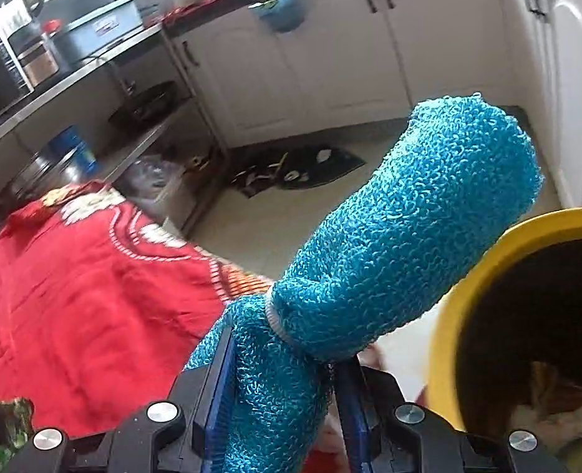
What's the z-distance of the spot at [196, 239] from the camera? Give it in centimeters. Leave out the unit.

146.1

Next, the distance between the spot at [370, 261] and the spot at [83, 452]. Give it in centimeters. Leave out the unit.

7.9

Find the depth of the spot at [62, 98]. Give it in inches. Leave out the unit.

52.6

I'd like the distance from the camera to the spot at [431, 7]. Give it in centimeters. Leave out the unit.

104.7

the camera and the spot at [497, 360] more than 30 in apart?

no

